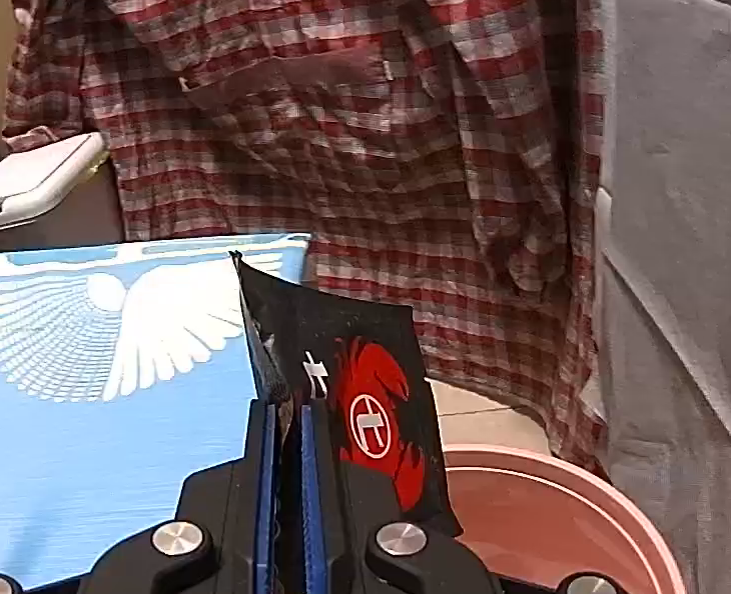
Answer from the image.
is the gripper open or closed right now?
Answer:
mostly closed
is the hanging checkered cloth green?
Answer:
no
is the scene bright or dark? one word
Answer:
bright
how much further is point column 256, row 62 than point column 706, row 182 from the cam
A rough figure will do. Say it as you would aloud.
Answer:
Seventeen inches.
